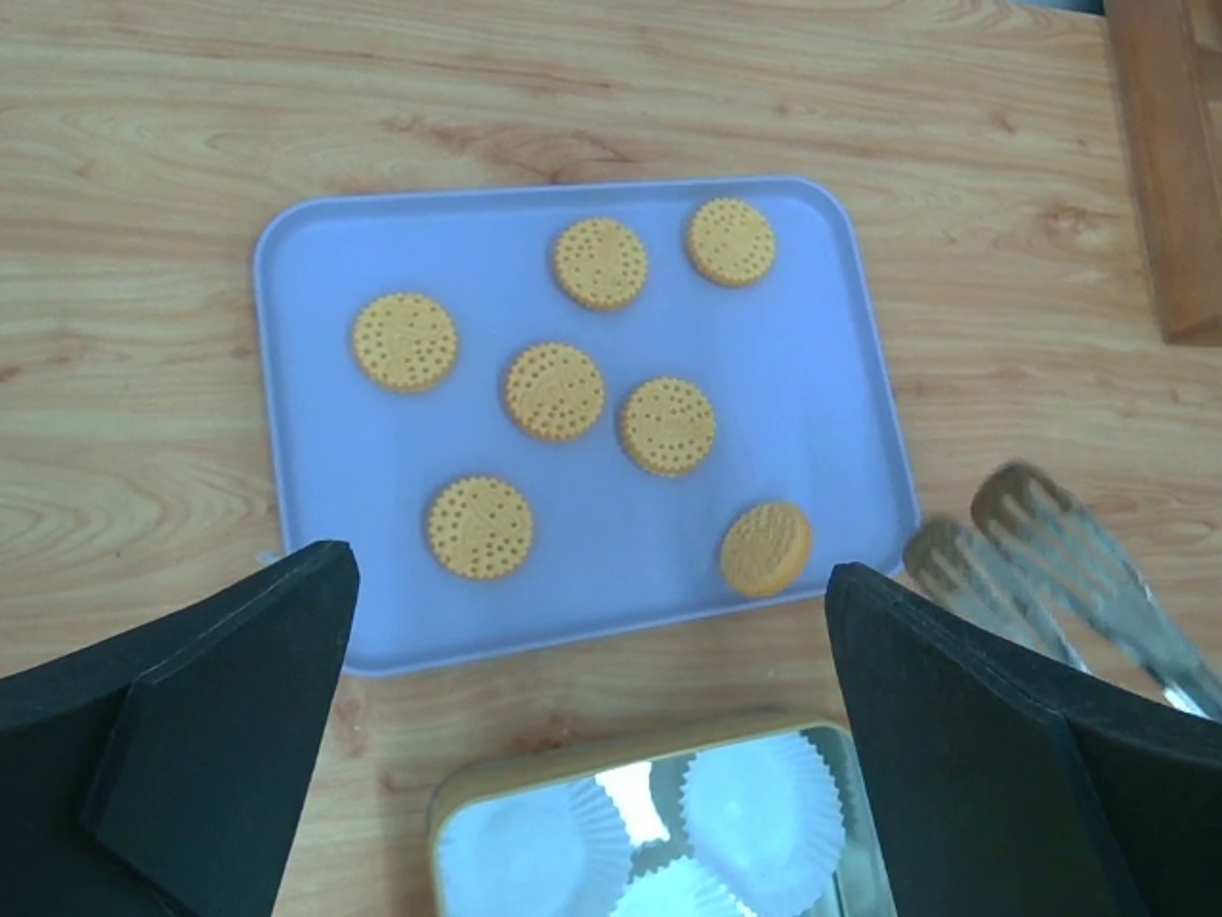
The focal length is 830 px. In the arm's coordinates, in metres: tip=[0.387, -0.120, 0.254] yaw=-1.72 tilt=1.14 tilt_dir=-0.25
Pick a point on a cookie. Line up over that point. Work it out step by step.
Cookie: pixel (550, 383)
Going straight down, the gripper lands at: (480, 634)
Gap right in the image ≈ 0.027 m
Gap up in the image ≈ 0.119 m
Image right, in the arm's axes = (cos(yaw), sin(yaw)) = (cos(-1.72), sin(-1.72)) = (-0.149, -0.989)
Image up, in the arm's axes = (-sin(yaw), cos(yaw)) = (0.989, -0.149)
Move = gap right × image right + gap up × image up = 0.027 × (-0.149, -0.989) + 0.119 × (0.989, -0.149) = (0.114, -0.044) m
Target = tip + move = (0.387, -0.120) + (0.114, -0.044) = (0.501, -0.164) m
Length of the move = √(0.114² + (-0.044)²) = 0.122 m
Lined up already (within 0.02 m)? 0.122 ≥ 0.02, so no
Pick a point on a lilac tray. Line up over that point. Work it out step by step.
Lilac tray: pixel (770, 342)
Going straight down, the gripper lands at: (480, 634)
Gap right in the image ≈ 0.143 m
Gap up in the image ≈ 0.154 m
Image right, in the arm's axes = (cos(yaw), sin(yaw)) = (cos(-1.72), sin(-1.72)) = (-0.149, -0.989)
Image up, in the arm's axes = (-sin(yaw), cos(yaw)) = (0.989, -0.149)
Move = gap right × image right + gap up × image up = 0.143 × (-0.149, -0.989) + 0.154 × (0.989, -0.149) = (0.131, -0.164) m
Target = tip + move = (0.387, -0.120) + (0.131, -0.164) = (0.518, -0.284) m
Length of the move = √(0.131² + (-0.164)²) = 0.210 m
Lined up already (within 0.02 m)? 0.210 ≥ 0.02, so no
